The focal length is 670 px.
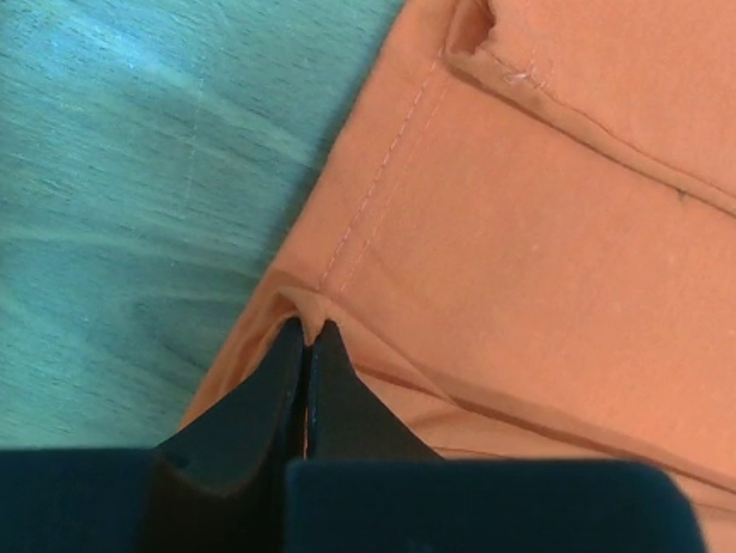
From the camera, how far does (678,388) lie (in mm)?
193

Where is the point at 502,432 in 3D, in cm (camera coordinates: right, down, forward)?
(3.6, 4.2, 18.2)

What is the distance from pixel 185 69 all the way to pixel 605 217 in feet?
0.366

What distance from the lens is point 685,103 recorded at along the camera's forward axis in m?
0.173

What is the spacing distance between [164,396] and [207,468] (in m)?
0.097

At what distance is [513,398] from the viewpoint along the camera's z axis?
181mm

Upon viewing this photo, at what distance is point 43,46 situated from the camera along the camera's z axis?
0.454 ft

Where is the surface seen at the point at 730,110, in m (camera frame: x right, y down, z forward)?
(0.095, -0.044, 0.177)

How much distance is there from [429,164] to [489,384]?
0.060 metres

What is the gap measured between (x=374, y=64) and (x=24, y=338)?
0.340 feet

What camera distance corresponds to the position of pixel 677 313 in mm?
188

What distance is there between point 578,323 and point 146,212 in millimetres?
115

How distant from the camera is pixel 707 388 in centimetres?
19.5

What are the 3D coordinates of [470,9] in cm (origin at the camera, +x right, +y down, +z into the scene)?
(2.4, -6.2, 15.5)

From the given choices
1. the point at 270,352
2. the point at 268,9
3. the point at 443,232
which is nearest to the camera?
the point at 270,352

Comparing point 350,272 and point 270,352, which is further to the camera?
point 350,272

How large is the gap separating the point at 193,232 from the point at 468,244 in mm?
68

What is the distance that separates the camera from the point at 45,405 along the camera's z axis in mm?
156

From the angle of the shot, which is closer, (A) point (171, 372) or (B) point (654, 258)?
(A) point (171, 372)

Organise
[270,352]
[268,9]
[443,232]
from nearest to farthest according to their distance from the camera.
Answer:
[270,352] → [268,9] → [443,232]

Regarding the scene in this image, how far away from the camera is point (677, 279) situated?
185 millimetres

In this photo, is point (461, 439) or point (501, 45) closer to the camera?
point (501, 45)

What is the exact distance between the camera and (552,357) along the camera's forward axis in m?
0.182
